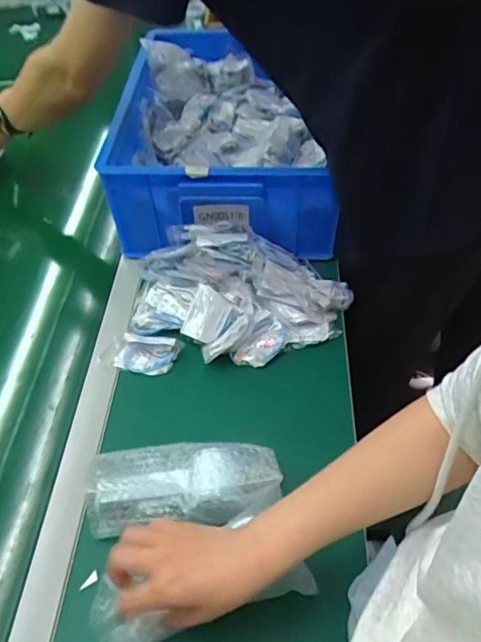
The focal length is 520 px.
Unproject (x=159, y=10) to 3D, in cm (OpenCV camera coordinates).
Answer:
(-10.7, -41.1, 68.9)

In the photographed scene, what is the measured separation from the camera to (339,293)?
0.718m

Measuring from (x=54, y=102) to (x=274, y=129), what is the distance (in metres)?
0.330

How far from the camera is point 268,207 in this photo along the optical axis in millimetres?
707

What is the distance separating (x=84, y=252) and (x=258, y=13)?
2.039 ft

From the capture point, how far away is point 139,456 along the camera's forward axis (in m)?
0.548

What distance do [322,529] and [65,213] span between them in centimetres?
88.7

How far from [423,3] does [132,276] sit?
22.72 inches

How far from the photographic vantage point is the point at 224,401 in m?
0.675

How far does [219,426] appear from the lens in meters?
0.679

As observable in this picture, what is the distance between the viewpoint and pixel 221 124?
872 mm

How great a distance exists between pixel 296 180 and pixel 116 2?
0.367 meters

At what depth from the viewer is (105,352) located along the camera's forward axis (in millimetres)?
681

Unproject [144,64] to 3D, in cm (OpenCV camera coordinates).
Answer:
(-15.6, -41.7, 84.7)

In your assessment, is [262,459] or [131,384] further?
[131,384]

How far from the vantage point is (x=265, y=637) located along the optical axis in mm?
470

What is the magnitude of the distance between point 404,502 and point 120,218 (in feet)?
1.793

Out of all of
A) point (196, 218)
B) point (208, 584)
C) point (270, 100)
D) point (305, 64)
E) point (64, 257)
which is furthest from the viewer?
point (64, 257)

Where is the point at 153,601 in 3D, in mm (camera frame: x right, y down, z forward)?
(-65, 210, 383)

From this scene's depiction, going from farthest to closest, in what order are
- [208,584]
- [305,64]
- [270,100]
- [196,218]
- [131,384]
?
[270,100]
[196,218]
[131,384]
[305,64]
[208,584]

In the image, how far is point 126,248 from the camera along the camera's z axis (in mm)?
783

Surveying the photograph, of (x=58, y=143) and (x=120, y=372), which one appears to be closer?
(x=120, y=372)

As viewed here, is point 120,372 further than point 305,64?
Yes
